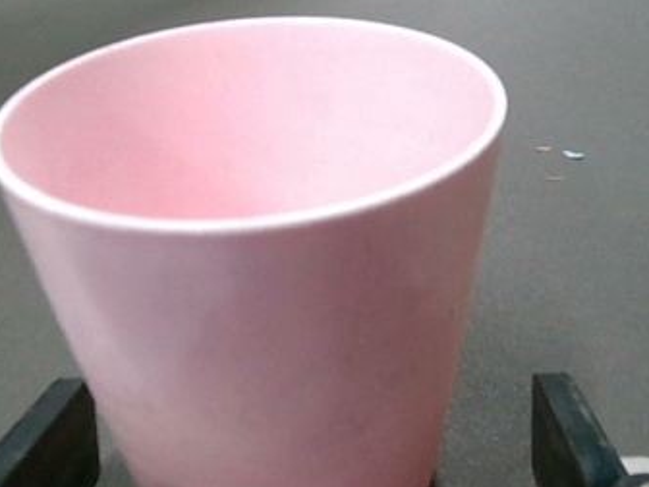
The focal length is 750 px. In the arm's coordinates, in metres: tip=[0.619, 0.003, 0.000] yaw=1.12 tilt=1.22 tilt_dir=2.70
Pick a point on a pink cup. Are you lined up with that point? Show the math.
Pink cup: at (246, 198)
Where the gripper would land if it went straight down: (318, 426)
Offset right in the image ≈ -0.012 m
Offset up in the image ≈ 0.010 m
Image right, in the arm's axes = (cos(yaw), sin(yaw)) = (cos(1.12), sin(1.12)) = (0.436, 0.900)
Image up, in the arm's axes = (-sin(yaw), cos(yaw)) = (-0.900, 0.436)
Move = offset right × image right + offset up × image up = -0.012 × (0.436, 0.900) + 0.010 × (-0.900, 0.436) = (-0.014, -0.006) m
Goal = tip + move = (0.619, 0.003) + (-0.014, -0.006) = (0.605, -0.003) m
Length of the move = √((-0.014)² + (-0.006)²) = 0.015 m
Lined up (within 0.02 m)? 0.015 < 0.02, so yes
